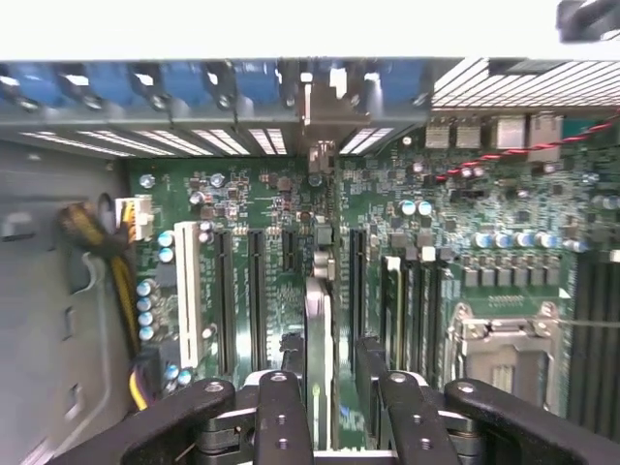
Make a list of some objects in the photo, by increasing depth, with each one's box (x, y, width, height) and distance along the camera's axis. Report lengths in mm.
black yellow cable bundle: [58, 202, 82, 156], 162 mm
black yellow cable bundle: [129, 368, 23, 43], 207 mm
white connector slot: [115, 196, 39, 45], 211 mm
green motherboard: [129, 130, 491, 319], 219 mm
silver capacitor: [189, 191, 17, 15], 221 mm
white connector slot: [174, 222, 29, 146], 221 mm
black memory slot: [349, 229, 17, 141], 227 mm
black expansion slot: [282, 229, 16, 43], 229 mm
black memory slot: [425, 263, 18, 125], 231 mm
black memory slot: [213, 231, 23, 144], 233 mm
black memory slot: [406, 261, 18, 113], 234 mm
black memory slot: [380, 257, 12, 112], 235 mm
black memory slot: [247, 230, 20, 141], 235 mm
black memory slot: [582, 263, 28, 168], 239 mm
silver CPU socket: [444, 302, 118, 112], 242 mm
black memory slot: [596, 264, 24, 174], 245 mm
black memory slot: [567, 254, 28, 170], 245 mm

